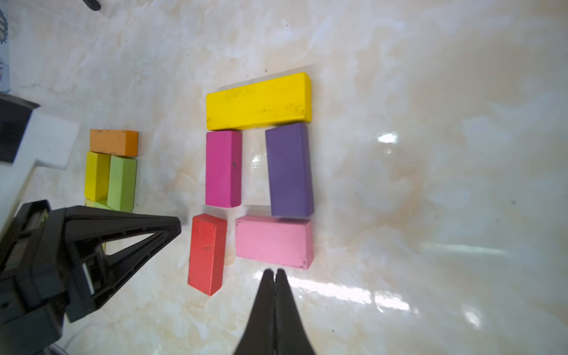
Query: From the camera, how far is pixel column 388, row 295?
Options: 12.8 cm | 8.6 cm | 5.8 cm | 3.9 cm
Result: 12.8 cm
Query: So is pixel column 170, row 130 further from the camera than 48 cm, would you say?
Options: Yes | No
Result: No
Query: How far away from the viewer does pixel column 177, row 300 sit?
Options: 21.6 cm | 43.5 cm
Result: 21.6 cm
Query: Camera distance of pixel column 466, row 42?
Options: 23.4 cm | 11.3 cm
Result: 11.3 cm
Query: Measure pixel column 86, row 102 to pixel column 388, row 295, straight line.
Options: 44.5 cm | 30.3 cm
Result: 44.5 cm
Query: Is distance camera to pixel column 86, row 102 smaller than 20 cm?
Options: No | Yes
Result: No
Query: Say the depth of pixel column 188, row 301.
Options: 45.3 cm | 20.8 cm | 9.5 cm | 98.8 cm
Result: 20.8 cm
